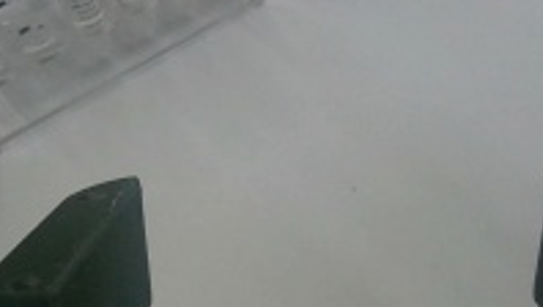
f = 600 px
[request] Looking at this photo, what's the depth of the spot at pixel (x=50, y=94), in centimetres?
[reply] 27.5 centimetres
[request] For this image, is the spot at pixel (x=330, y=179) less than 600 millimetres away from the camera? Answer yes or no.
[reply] Yes
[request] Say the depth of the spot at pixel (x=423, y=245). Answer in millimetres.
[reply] 218 millimetres
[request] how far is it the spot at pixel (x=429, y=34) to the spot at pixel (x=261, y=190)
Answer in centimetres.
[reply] 12.2 centimetres
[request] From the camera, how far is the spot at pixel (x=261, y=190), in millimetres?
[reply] 239 millimetres
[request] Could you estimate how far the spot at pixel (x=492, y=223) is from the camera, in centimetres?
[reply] 22.2 centimetres
